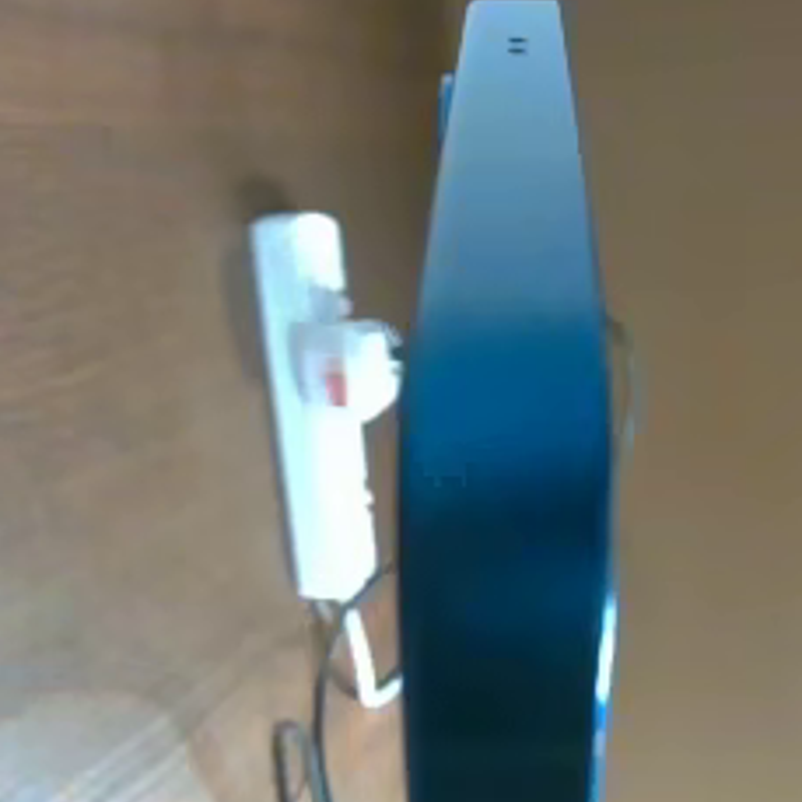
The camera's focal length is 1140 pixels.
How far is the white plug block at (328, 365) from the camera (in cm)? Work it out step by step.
True size ≈ 20.7 cm
Endpoints: (311, 214), (356, 594)
Apparent size = √((356 − 311)² + (594 − 214)²) = 383 px
Depth = focal length × true size / apparent size = 1140 × 20.7 / 383 = 61.6 cm
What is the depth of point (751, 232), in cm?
89.5
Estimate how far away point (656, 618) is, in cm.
98.1
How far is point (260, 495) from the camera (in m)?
0.585
